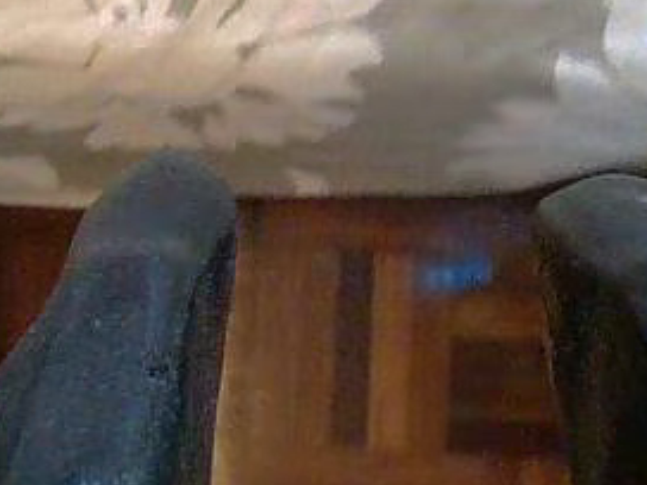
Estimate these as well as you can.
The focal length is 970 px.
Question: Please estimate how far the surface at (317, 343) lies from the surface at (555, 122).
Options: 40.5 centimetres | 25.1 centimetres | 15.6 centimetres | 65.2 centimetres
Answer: 40.5 centimetres

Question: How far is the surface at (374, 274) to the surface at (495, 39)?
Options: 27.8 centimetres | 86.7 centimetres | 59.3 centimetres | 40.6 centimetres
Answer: 40.6 centimetres

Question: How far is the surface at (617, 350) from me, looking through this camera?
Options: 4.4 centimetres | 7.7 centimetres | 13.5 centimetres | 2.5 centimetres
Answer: 7.7 centimetres

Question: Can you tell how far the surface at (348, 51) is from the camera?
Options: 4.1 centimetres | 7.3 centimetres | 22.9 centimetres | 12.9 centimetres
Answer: 22.9 centimetres

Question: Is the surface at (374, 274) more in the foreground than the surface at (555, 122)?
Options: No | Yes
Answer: No

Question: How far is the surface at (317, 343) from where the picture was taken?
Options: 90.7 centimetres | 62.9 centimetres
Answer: 62.9 centimetres

